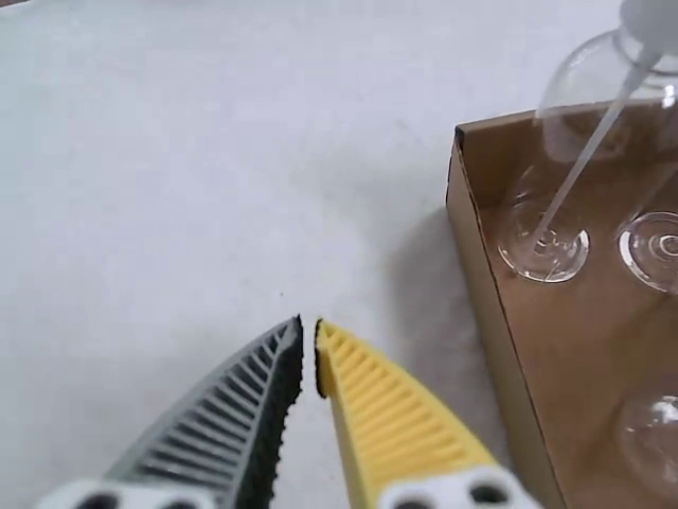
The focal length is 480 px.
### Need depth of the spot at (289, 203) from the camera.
203 mm

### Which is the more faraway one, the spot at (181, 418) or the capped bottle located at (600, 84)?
the capped bottle located at (600, 84)

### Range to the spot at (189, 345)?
182 mm

